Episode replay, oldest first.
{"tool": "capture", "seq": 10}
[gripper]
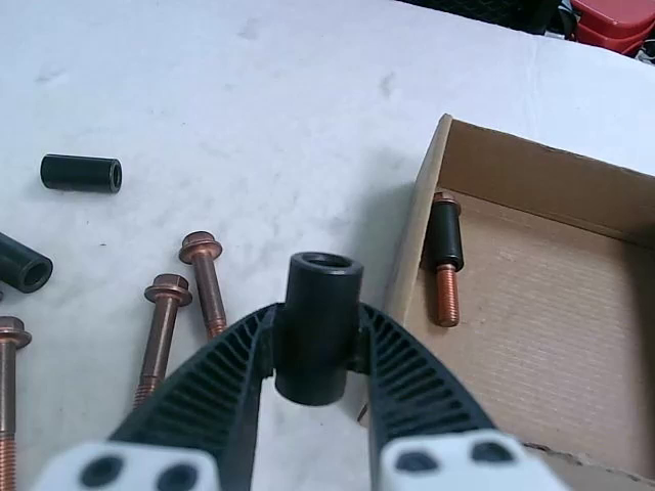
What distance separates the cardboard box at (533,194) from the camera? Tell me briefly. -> About 260 mm from the camera.
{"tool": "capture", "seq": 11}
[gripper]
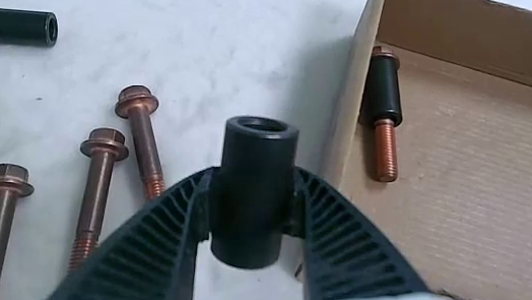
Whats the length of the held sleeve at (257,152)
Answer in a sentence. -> I'd say 42 mm.
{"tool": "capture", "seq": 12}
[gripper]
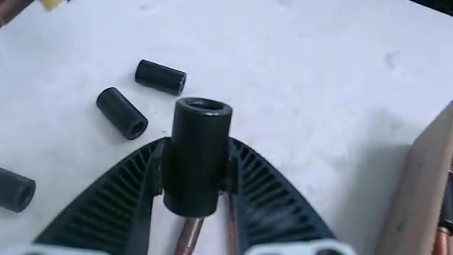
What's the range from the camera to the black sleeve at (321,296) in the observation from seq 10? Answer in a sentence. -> The black sleeve at (321,296) in the observation from seq 10 sits about 118 mm away.
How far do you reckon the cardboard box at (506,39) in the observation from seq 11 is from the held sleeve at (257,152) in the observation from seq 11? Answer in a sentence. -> I get 188 mm.
